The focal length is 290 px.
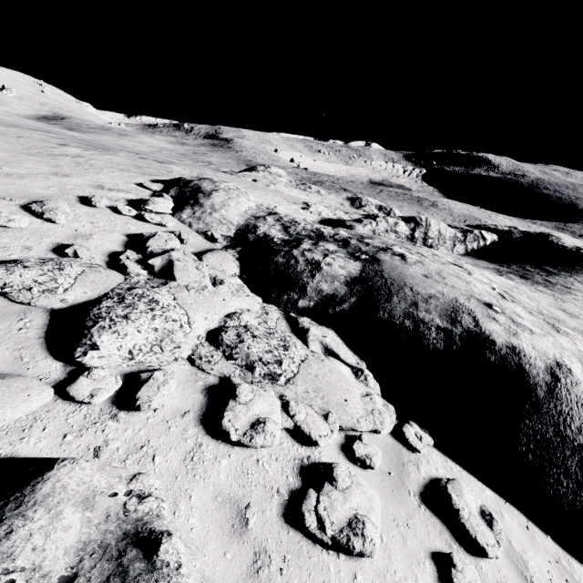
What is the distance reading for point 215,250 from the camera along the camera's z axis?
26.2ft

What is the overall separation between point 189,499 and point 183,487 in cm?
13

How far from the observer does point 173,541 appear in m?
2.14

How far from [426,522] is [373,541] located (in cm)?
138

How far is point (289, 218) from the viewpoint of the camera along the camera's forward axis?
10.8 metres

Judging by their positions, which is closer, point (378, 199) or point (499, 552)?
point (499, 552)

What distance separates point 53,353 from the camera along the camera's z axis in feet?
12.4

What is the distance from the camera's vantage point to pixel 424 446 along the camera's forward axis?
5.33 meters

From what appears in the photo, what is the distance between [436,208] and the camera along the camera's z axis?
151 feet

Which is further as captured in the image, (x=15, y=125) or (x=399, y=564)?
(x=15, y=125)

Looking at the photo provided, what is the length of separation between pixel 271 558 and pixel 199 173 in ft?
66.9

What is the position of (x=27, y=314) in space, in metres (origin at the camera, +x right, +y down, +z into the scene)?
(-3.72, 0.33, 4.11)

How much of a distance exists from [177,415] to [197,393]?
0.46 m

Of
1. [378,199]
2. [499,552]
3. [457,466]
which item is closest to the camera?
[499,552]

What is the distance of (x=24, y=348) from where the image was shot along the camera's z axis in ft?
12.1

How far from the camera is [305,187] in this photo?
36531 mm

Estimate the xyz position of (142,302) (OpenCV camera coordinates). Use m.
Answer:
(-2.40, 0.18, 4.70)

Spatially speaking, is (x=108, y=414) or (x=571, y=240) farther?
(x=571, y=240)

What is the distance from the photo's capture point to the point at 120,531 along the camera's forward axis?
7.22 ft

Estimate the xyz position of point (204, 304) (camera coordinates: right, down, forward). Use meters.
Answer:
(-1.62, 0.25, 5.42)

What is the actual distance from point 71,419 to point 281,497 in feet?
8.43

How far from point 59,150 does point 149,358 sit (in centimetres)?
1186

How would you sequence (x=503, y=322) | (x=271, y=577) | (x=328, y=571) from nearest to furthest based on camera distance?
(x=271, y=577) → (x=328, y=571) → (x=503, y=322)
